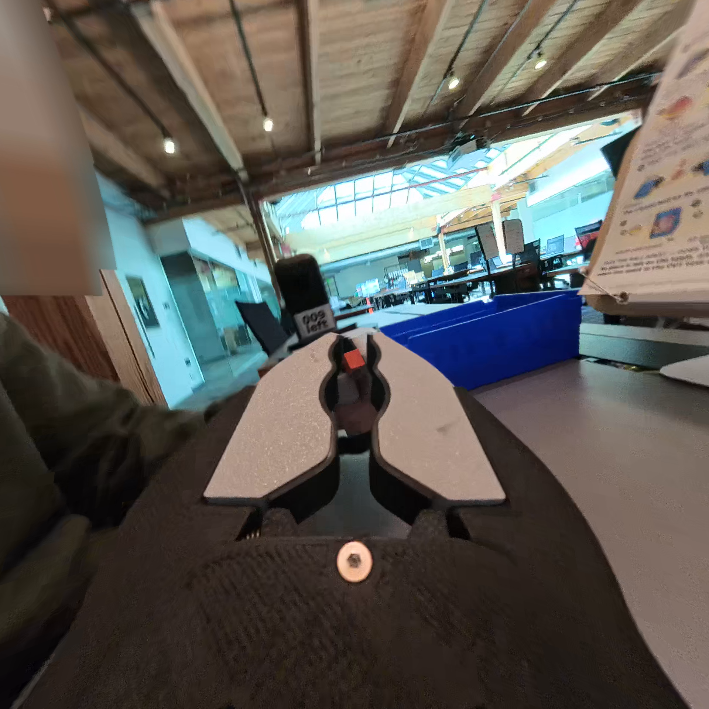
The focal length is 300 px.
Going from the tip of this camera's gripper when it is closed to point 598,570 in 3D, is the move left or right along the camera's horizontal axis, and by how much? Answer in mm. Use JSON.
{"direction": "right", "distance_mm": 43}

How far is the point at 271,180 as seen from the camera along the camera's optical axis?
4917 millimetres

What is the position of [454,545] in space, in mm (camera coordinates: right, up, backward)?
(17, -33, -52)

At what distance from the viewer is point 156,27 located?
87.95 inches

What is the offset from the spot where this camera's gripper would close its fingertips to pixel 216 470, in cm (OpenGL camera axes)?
(-3.2, -3.5, 7.6)

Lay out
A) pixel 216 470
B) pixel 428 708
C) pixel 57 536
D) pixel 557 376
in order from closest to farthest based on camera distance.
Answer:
1. pixel 428 708
2. pixel 216 470
3. pixel 57 536
4. pixel 557 376

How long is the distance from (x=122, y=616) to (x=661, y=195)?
0.479 meters

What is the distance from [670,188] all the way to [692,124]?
6.2cm

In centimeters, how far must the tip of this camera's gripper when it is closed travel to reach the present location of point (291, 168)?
581.4

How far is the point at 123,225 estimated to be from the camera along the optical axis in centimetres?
436.2

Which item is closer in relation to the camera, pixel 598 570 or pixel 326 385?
pixel 598 570

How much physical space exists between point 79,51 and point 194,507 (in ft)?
13.951

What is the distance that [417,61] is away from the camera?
10.952 ft

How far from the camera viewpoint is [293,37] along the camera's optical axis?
2898 mm

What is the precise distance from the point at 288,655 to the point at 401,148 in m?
6.096

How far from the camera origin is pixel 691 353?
0.379 meters

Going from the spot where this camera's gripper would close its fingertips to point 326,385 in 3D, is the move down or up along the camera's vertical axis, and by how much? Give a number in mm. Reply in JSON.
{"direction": "down", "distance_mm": 18}

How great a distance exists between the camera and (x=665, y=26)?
404.3 cm

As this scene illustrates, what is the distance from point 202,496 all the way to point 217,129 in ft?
15.194

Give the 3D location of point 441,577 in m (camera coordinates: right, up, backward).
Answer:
(0.014, -0.036, -0.048)

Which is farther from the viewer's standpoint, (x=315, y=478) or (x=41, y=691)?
(x=315, y=478)

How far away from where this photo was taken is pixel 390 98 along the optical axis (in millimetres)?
4176

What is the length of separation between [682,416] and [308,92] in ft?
15.664

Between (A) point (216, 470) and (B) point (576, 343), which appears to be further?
(B) point (576, 343)

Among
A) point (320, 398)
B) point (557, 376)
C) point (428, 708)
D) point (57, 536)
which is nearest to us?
point (428, 708)

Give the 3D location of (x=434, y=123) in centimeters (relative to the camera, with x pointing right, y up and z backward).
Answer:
(133.9, 384.5, -495.9)

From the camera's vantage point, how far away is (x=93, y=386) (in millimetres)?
360
